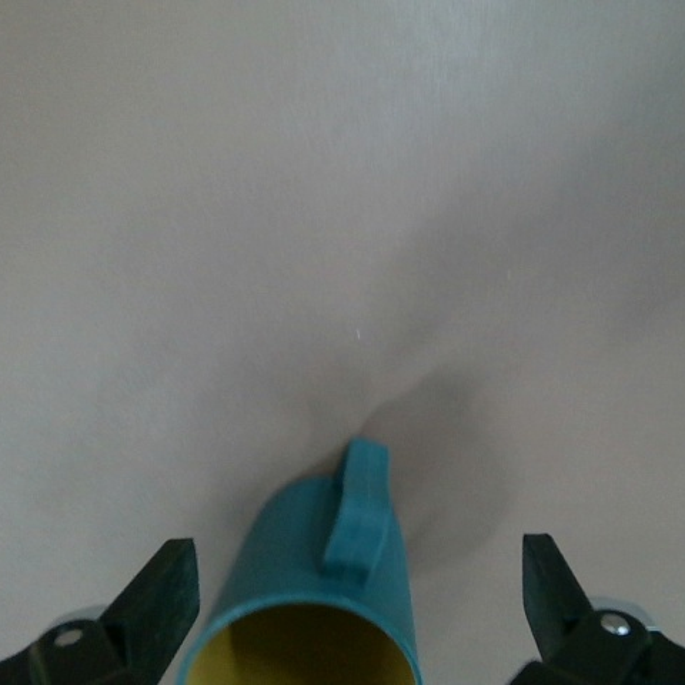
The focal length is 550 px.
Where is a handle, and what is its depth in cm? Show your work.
Position in the image: (357, 538)
Edge pixels: (339, 508), (391, 516)
Span in pixels = √((391 - 339)² + (516 - 508)²) = 53 px
Actual span ≈ 1.7 cm
Distance = focal length × actual span / span in pixels = 550 × 1.7 / 53 = 17.6 cm
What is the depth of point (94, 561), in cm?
26.2
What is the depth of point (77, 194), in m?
0.234
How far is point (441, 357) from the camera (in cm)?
25.2
